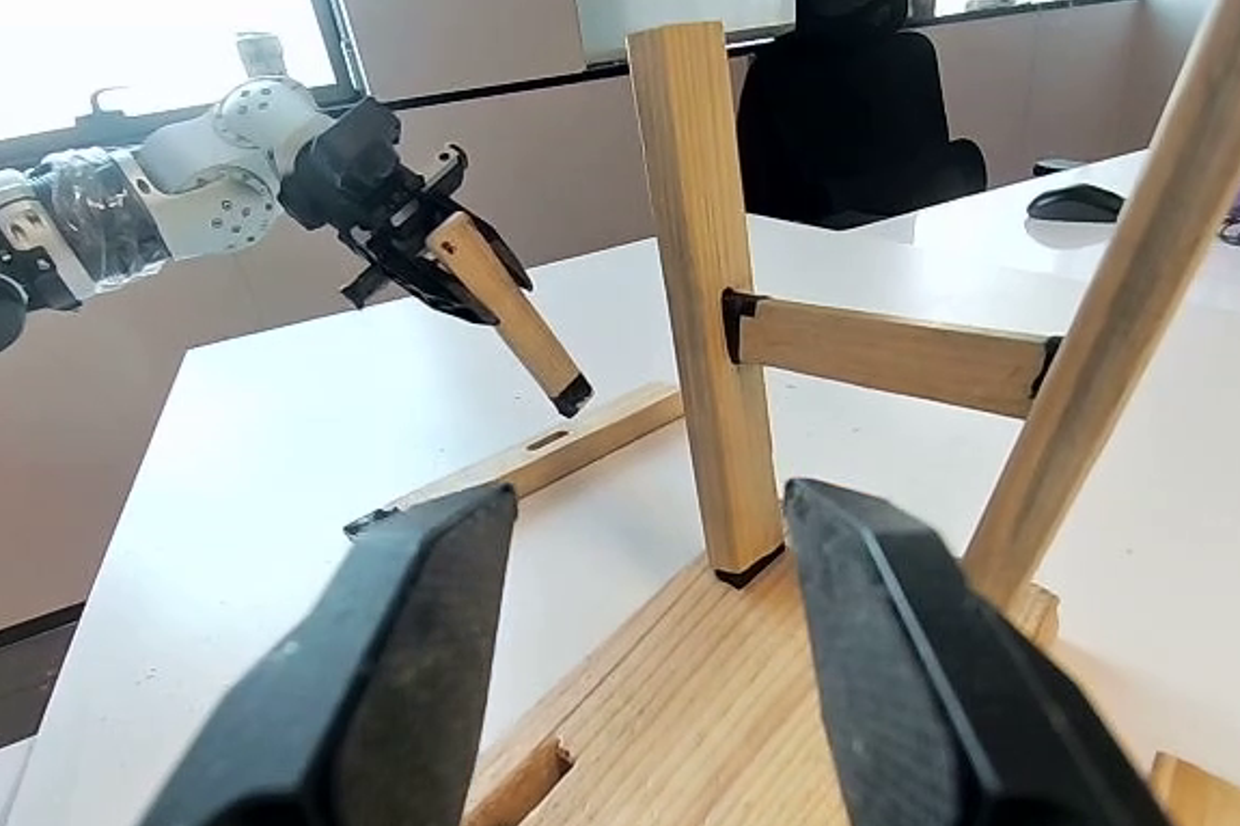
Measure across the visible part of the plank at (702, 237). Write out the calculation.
Real span ≈ 19.6 cm
Endpoints: (673, 27), (750, 570)
Span in the image = sqrt((750 - 673)^2 + (570 - 27)^2) = 548 px
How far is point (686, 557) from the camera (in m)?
0.332
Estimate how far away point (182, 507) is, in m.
0.439
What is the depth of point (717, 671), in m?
0.240
